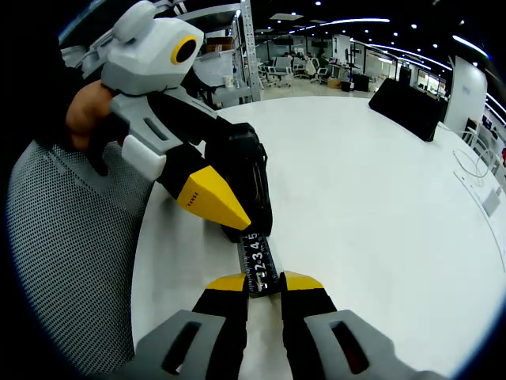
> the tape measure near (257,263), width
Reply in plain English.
I'd estimate 1.0 in.
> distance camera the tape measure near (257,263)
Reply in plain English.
Maybe 4.8 in.
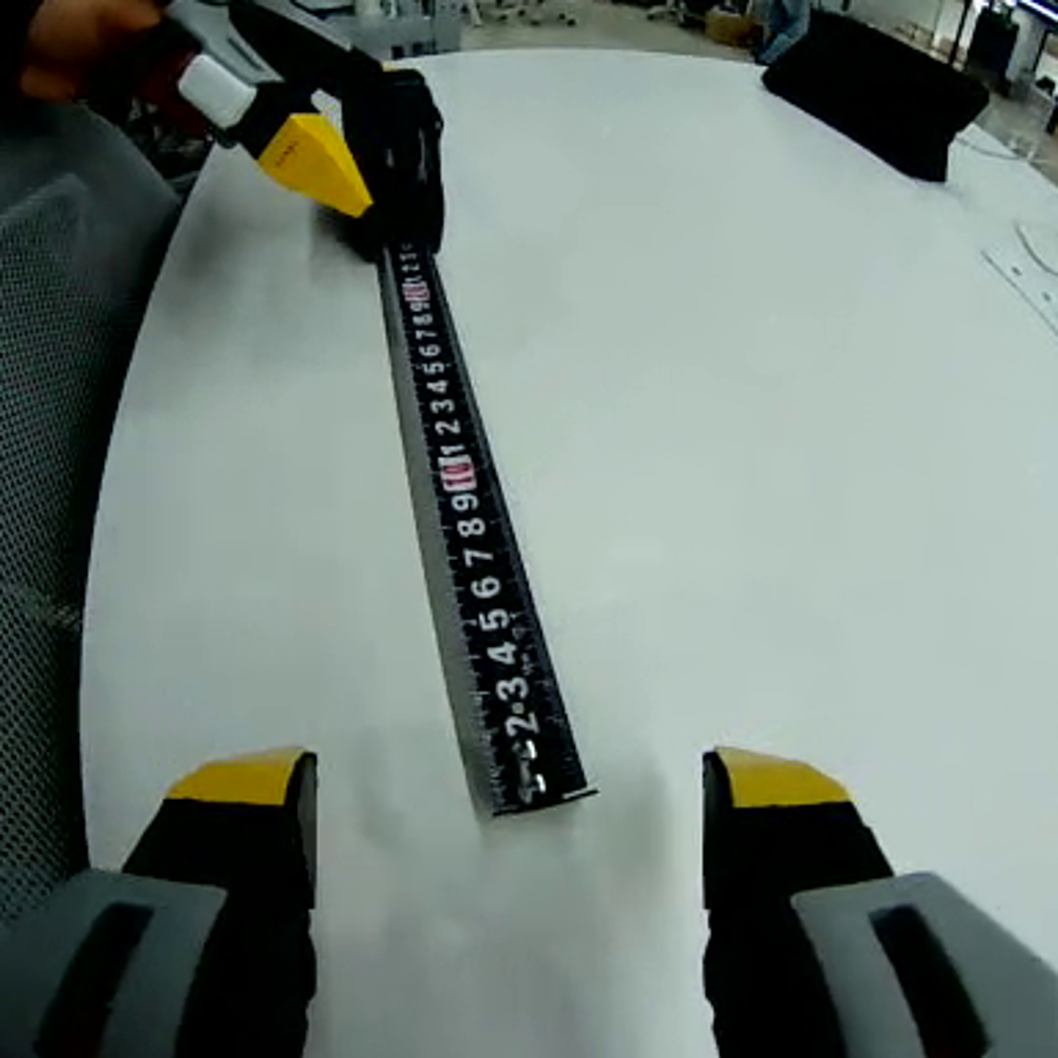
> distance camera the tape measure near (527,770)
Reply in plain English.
Maybe 5.1 in.
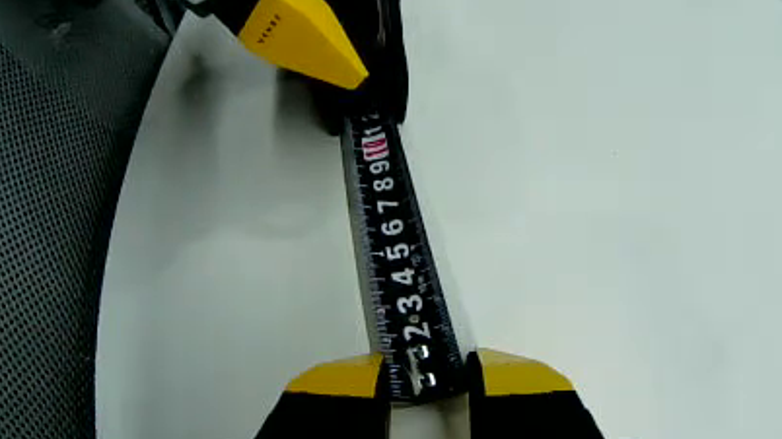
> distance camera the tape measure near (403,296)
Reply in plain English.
Maybe 5.1 in.
